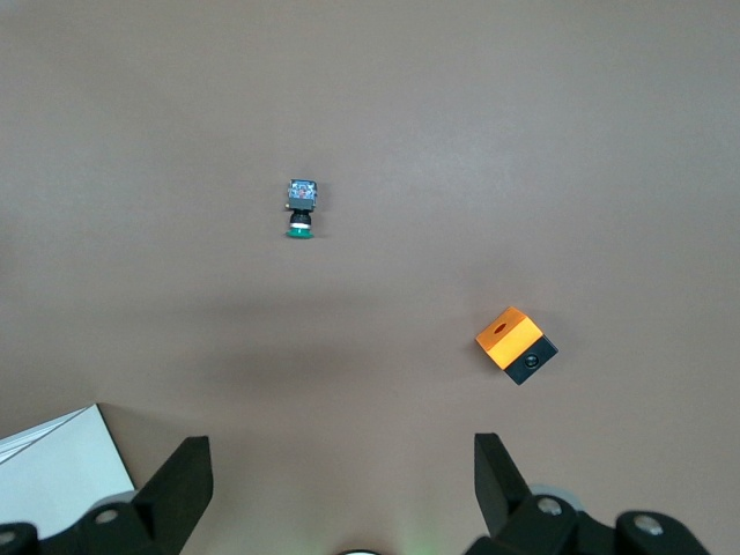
Determine whether pixel (167,266) is positioned at a distance of less than 2 m from the camera. (yes/no) Yes.
What's the camera's distance to pixel (598,313)? Roughly is fine. 0.65 m.
distance pixel (423,393) and pixel (532,429)
Roughly is fine. 0.18 m.
Work out how far pixel (313,146) is from the camera's viewpoint. Roughly is fine. 0.63 m.
Please estimate how far pixel (589,480) lies from pixel (598,313). Roughly is fine. 0.26 m.
If I'm looking through this camera, how far away is pixel (112,490)? Roughly is fine. 0.65 m.
From the camera's point of view, is pixel (589,480) more than 0.3 m away? (yes/no) Yes.
